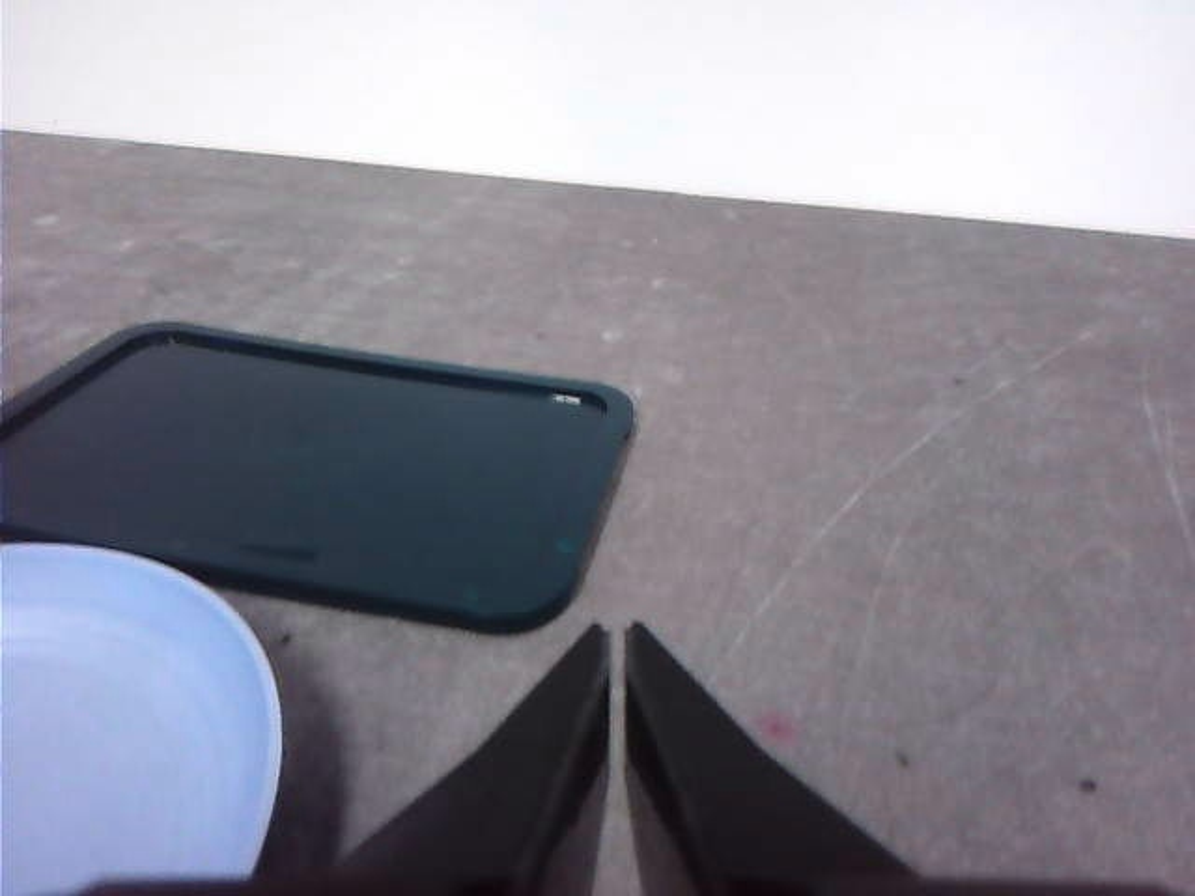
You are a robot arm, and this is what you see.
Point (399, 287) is 0.0 cm above the tabletop.
